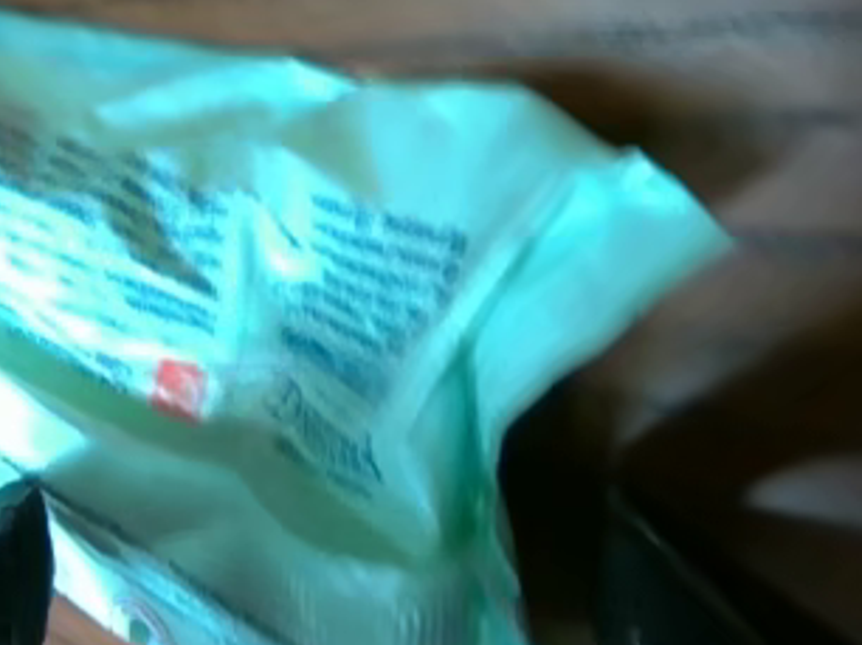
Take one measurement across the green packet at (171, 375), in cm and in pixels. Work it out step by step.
Real span ≈ 6.8 cm
Opposite edges: (111, 630), (247, 55)
Span in the image = √((247 - 111)² + (630 - 55)²) = 591 px
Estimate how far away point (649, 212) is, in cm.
7.9
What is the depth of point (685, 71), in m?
0.082
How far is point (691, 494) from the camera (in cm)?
9.2
